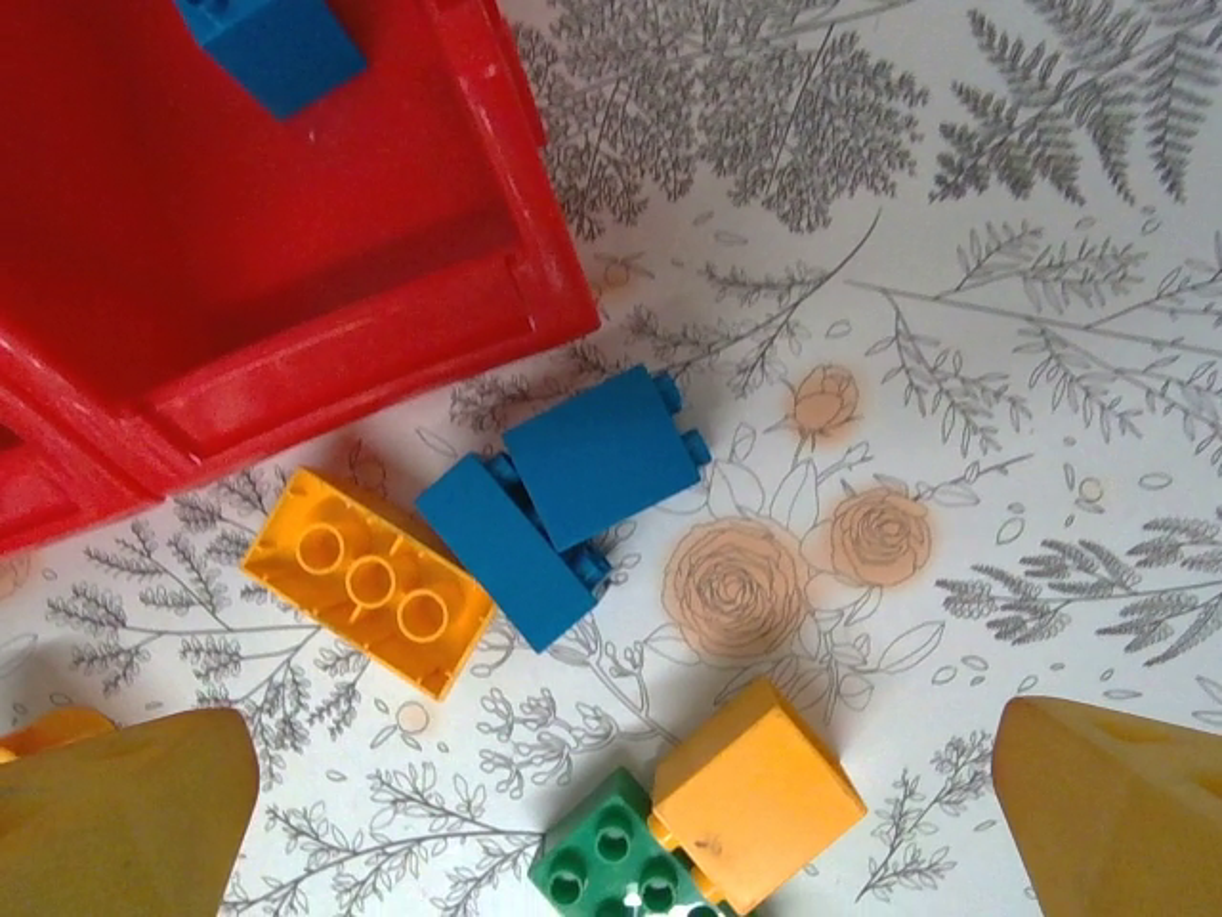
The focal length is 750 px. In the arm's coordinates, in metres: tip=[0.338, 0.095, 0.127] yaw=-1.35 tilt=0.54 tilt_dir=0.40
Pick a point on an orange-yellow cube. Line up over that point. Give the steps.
Orange-yellow cube: pixel (755, 793)
Where the gripper would land: (665, 625)
Gap right in the image ≈ 0.021 m
Gap up in the image ≈ -0.033 m
Image right, in the arm's axes = (cos(yaw), sin(yaw)) = (cos(-1.35), sin(-1.35)) = (0.219, -0.976)
Image up, in the arm's axes = (-sin(yaw), cos(yaw)) = (0.976, 0.219)
Move = gap right × image right + gap up × image up = 0.021 × (0.219, -0.976) + (-0.033) × (0.976, 0.219) = (-0.028, -0.028) m
New position = tip + move = (0.338, 0.095) + (-0.028, -0.028) = (0.310, 0.067) m
Distance to move = √((-0.028)² + (-0.028)²) = 0.040 m
Lined up already (within 0.02 m)? 0.040 ≥ 0.02, so no
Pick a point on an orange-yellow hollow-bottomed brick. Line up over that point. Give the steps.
Orange-yellow hollow-bottomed brick: pixel (363, 583)
Where the gripper would land: (665, 625)
Gap right in the image ≈ -0.077 m
Gap up in the image ≈ 0.014 m
Image right, in the arm's axes = (cos(yaw), sin(yaw)) = (cos(-1.35), sin(-1.35)) = (0.219, -0.976)
Image up, in the arm's axes = (-sin(yaw), cos(yaw)) = (0.976, 0.219)
Move = gap right × image right + gap up × image up = -0.077 × (0.219, -0.976) + 0.014 × (0.976, 0.219) = (-0.003, 0.078) m
New position = tip + move = (0.338, 0.095) + (-0.003, 0.078) = (0.335, 0.173) m
Distance to move = √((-0.003)² + 0.078²) = 0.078 m
Lined up already (within 0.02 m)? 0.078 ≥ 0.02, so no
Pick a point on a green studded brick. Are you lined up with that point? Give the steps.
Green studded brick: pixel (611, 870)
Where the gripper would land: (665, 625)
Gap right in the image ≈ -0.014 m
Gap up in the image ≈ -0.057 m
Image right, in the arm's axes = (cos(yaw), sin(yaw)) = (cos(-1.35), sin(-1.35)) = (0.219, -0.976)
Image up, in the arm's axes = (-sin(yaw), cos(yaw)) = (0.976, 0.219)
Move = gap right × image right + gap up × image up = -0.014 × (0.219, -0.976) + (-0.057) × (0.976, 0.219) = (-0.059, 0.001) m
New position = tip + move = (0.338, 0.095) + (-0.059, 0.001) = (0.279, 0.096) m
Distance to move = √((-0.059)² + 0.001²) = 0.059 m
Lined up (within 0.02 m)? 0.059 ≥ 0.02, so no
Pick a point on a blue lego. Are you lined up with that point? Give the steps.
Blue lego: pixel (268, 48)
Where the gripper would land: (665, 625)
Gap right in the image ≈ -0.097 m
Gap up in the image ≈ 0.152 m
Image right, in the arm's axes = (cos(yaw), sin(yaw)) = (cos(-1.35), sin(-1.35)) = (0.219, -0.976)
Image up, in the arm's axes = (-sin(yaw), cos(yaw)) = (0.976, 0.219)
Move = gap right × image right + gap up × image up = -0.097 × (0.219, -0.976) + 0.152 × (0.976, 0.219) = (0.127, 0.128) m
New position = tip + move = (0.338, 0.095) + (0.127, 0.128) = (0.465, 0.223) m
Distance to move = √(0.127² + 0.128²) = 0.180 m
Lined up (within 0.02 m)? 0.180 ≥ 0.02, so no
